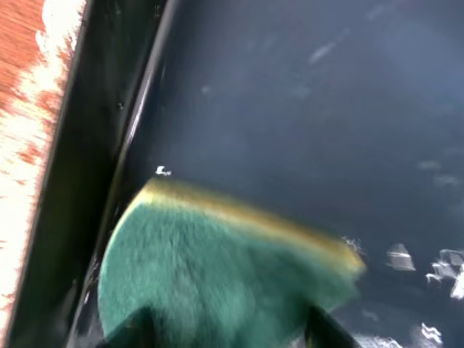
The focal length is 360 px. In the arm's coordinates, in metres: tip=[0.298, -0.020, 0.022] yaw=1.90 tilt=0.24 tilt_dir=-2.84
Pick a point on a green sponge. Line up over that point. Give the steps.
Green sponge: at (207, 276)
Spot straight below the gripper: (227, 327)
Offset right in the picture ≈ -0.006 m
Offset up in the picture ≈ 0.015 m
Picture right, in the arm's axes = (cos(yaw), sin(yaw)) = (cos(1.90), sin(1.90)) = (-0.323, 0.946)
Picture up, in the arm's axes = (-sin(yaw), cos(yaw)) = (-0.946, -0.323)
Move = offset right * picture right + offset up * picture up = -0.006 * (-0.323, 0.946) + 0.015 * (-0.946, -0.323) = (-0.012, -0.011) m
New position = tip + move = (0.298, -0.020) + (-0.012, -0.011) = (0.286, -0.031) m
Distance to move = sqrt((-0.012)^2 + (-0.011)^2) = 0.016 m
Lined up before moving (within 0.02 m)? 0.016 < 0.02, so yes
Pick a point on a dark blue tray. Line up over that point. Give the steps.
Dark blue tray: at (341, 132)
Spot straight below the gripper: (227, 327)
Offset right in the picture ≈ 0.035 m
Offset up in the picture ≈ 0.050 m
Picture right, in the arm's axes = (cos(yaw), sin(yaw)) = (cos(1.90), sin(1.90)) = (-0.323, 0.946)
Picture up, in the arm's axes = (-sin(yaw), cos(yaw)) = (-0.946, -0.323)
Move = offset right * picture right + offset up * picture up = 0.035 * (-0.323, 0.946) + 0.050 * (-0.946, -0.323) = (-0.059, 0.017) m
New position = tip + move = (0.298, -0.020) + (-0.059, 0.017) = (0.239, -0.003) m
Distance to move = sqrt((-0.059)^2 + 0.017^2) = 0.061 m
Lined up before moving (within 0.02 m)? 0.061 >= 0.02, so no
